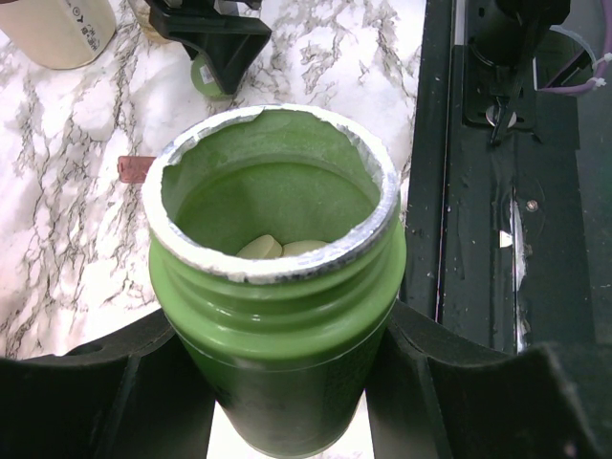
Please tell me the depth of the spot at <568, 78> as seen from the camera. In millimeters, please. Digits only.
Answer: 398
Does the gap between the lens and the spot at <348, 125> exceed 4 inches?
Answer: no
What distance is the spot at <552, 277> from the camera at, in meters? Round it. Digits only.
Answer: 0.32
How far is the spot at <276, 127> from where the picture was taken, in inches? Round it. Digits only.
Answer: 3
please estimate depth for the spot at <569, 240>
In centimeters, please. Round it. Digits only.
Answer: 33
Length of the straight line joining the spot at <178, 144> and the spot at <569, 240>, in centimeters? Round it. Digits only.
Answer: 37
